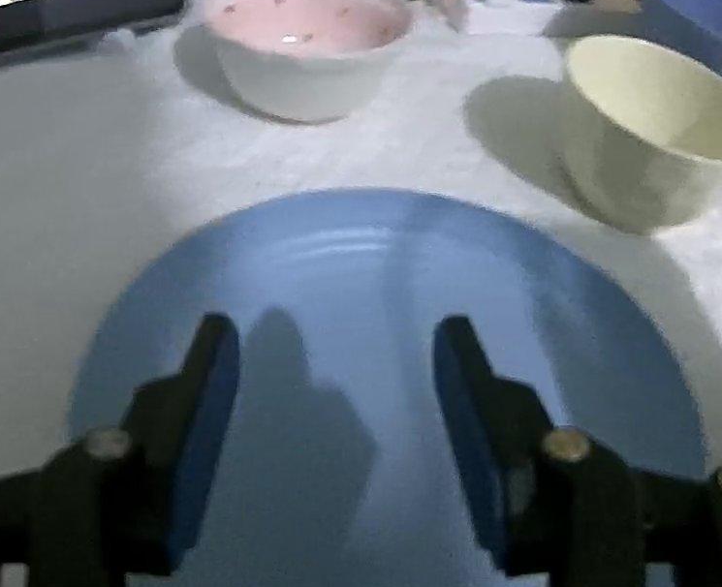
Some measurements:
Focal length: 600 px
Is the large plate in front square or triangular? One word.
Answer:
Round.
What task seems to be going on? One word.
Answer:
Unclear.
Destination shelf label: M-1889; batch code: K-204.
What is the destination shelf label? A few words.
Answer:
Shelf label M-1889.
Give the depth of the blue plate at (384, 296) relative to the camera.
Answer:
24.0 cm
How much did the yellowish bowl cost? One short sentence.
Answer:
I can't tell its price from the photo.
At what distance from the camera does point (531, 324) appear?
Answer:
22.3 cm
